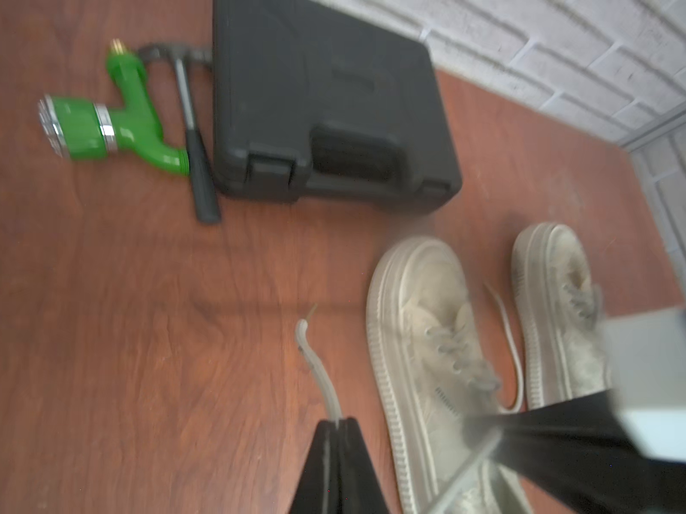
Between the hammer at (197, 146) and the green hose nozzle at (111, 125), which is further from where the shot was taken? the hammer
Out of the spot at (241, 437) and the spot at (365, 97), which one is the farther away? the spot at (365, 97)
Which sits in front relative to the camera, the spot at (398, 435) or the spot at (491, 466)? the spot at (491, 466)
